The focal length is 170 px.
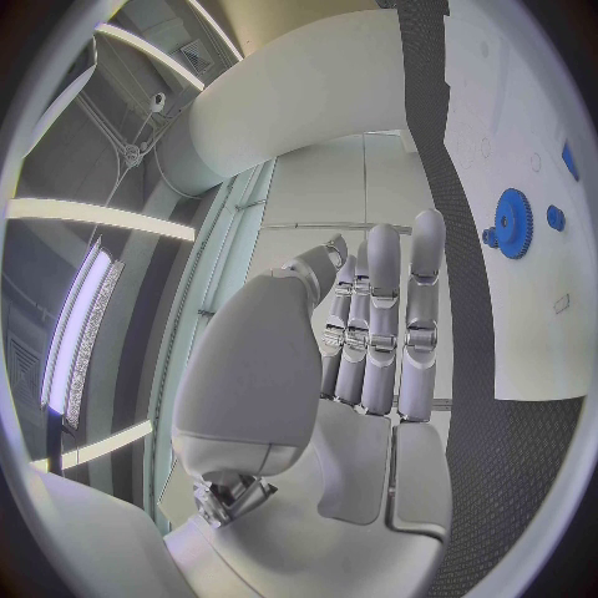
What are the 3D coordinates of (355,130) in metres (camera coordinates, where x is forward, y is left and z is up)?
(0.788, -0.317, 0.810)

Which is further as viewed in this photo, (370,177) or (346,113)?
(370,177)

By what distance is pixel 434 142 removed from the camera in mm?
252

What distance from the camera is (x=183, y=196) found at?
1.62m

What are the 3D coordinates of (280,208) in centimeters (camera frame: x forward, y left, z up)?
(132.1, 17.4, 60.9)

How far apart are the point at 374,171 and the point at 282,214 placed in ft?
2.55

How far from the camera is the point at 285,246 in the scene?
122.6 centimetres

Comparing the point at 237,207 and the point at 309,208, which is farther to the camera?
the point at 237,207

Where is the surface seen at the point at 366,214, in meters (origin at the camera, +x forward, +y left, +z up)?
(1.052, -0.439, 0.468)

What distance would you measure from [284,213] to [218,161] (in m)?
0.74

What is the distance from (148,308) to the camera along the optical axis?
5.080 feet

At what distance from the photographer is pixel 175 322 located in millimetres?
1580

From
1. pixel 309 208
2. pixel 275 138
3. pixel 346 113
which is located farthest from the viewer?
pixel 309 208

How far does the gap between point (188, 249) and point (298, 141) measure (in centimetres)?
143.3

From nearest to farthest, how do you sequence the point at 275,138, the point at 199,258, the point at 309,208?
the point at 275,138 < the point at 309,208 < the point at 199,258

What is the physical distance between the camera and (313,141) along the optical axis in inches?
36.77

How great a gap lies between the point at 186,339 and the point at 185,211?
47.64 inches

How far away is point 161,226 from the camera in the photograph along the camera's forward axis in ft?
3.65

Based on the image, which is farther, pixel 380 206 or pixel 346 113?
pixel 380 206

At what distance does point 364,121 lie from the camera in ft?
2.39

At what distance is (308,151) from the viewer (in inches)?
53.75

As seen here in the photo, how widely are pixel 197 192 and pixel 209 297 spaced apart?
97.4 centimetres

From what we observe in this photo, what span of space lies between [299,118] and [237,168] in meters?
0.69
